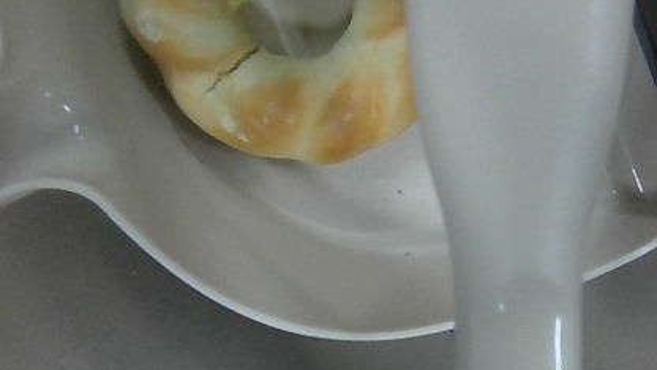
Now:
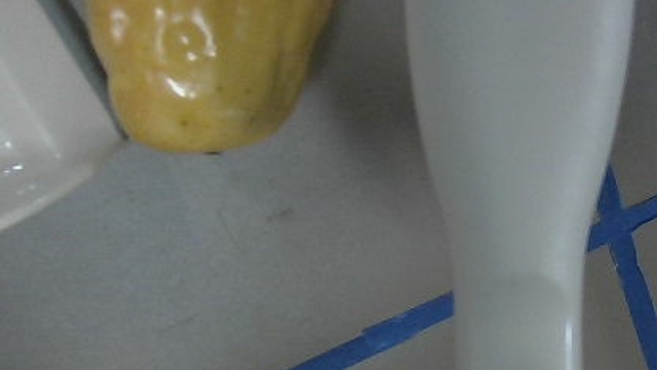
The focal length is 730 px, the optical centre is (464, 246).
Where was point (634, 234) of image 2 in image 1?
out of view
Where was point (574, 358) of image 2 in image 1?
moved
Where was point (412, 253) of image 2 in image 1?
out of view
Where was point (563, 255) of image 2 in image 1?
moved
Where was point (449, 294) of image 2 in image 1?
out of view
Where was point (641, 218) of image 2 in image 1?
out of view
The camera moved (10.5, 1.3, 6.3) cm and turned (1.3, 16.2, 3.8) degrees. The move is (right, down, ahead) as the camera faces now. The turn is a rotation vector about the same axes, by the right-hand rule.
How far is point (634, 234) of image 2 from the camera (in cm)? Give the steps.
In image 1: out of view, so can't triangulate
Depth: about 28.2 cm
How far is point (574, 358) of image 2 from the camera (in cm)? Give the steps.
In image 1: it moved, so can't triangulate
Depth: about 13.2 cm
